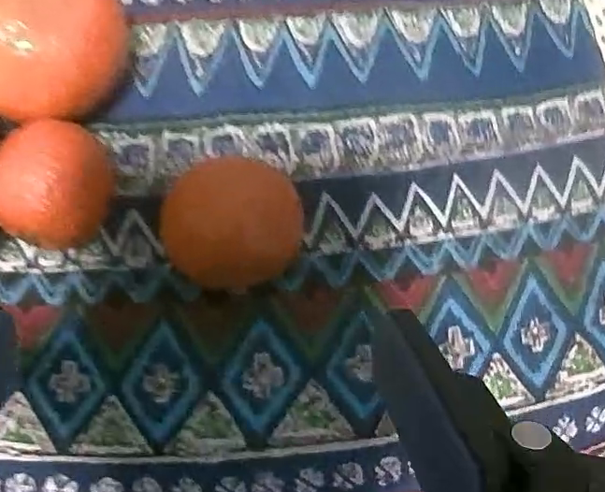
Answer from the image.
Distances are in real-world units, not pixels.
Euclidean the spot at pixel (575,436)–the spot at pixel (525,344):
4.4 centimetres
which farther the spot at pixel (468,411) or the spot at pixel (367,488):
the spot at pixel (367,488)
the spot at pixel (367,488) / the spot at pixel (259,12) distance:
19.8 centimetres
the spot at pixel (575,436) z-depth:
20.2 centimetres
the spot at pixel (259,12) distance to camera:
23.6 centimetres
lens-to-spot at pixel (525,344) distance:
21.4 centimetres
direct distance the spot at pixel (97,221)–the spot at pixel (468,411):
14.2 centimetres
